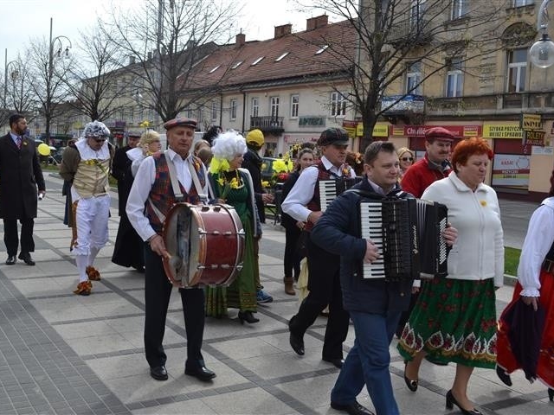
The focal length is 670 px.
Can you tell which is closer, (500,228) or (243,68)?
(500,228)

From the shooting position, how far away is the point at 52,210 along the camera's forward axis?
56.3 feet

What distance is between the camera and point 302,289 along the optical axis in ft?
21.2

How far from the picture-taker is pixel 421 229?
157 inches

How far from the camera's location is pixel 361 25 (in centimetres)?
1549

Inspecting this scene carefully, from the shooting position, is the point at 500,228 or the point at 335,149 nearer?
the point at 500,228

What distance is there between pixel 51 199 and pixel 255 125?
25.1 meters

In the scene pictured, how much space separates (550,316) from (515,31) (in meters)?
25.2

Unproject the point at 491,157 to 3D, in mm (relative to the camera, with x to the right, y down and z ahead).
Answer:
(1455, -338, 4553)

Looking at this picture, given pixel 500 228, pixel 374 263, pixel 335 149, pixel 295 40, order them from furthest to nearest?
pixel 295 40 > pixel 335 149 > pixel 500 228 > pixel 374 263

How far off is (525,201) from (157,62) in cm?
1645

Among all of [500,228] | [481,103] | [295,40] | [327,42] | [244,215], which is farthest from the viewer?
[481,103]

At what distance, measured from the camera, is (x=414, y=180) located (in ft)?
18.6

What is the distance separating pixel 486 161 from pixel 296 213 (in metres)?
1.68

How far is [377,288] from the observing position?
3.97 m

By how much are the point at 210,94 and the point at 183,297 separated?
24.6m

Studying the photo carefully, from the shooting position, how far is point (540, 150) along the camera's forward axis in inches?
1094

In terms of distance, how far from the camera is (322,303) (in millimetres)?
5489

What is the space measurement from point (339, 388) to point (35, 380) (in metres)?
2.22

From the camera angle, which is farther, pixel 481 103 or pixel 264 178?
pixel 481 103

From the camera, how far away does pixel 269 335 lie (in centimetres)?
636

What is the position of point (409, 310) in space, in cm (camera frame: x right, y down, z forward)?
(124, 98, 630)

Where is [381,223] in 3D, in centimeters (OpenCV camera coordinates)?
(59, 9, 379)
